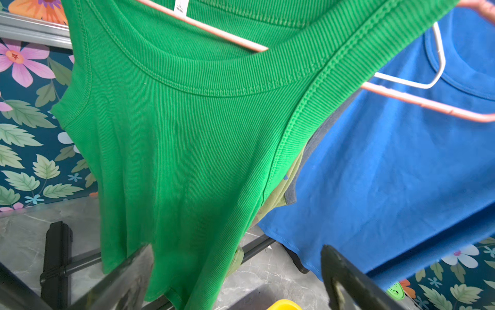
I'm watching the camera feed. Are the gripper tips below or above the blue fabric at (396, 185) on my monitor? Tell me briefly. In the picture, the gripper tips are below the blue fabric at (396, 185).
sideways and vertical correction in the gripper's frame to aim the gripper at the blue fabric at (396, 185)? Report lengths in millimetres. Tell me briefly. It's 251 mm to the right and 76 mm down.
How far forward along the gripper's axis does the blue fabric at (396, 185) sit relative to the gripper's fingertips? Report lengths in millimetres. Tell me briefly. About 163 mm along the axis.
